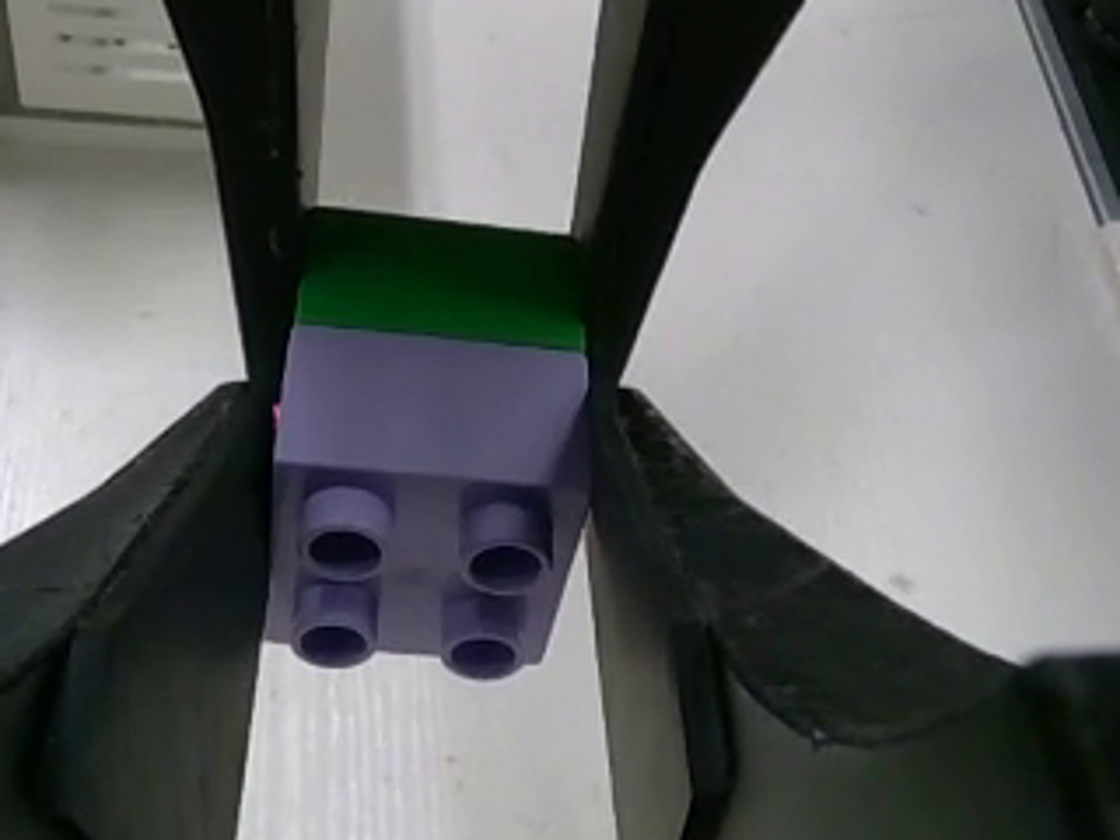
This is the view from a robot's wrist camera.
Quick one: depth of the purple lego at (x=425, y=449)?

around 0.133 metres

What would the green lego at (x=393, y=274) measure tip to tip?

around 0.030 metres

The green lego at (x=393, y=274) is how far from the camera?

around 0.151 metres

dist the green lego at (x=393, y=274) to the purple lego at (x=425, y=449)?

around 0.024 metres

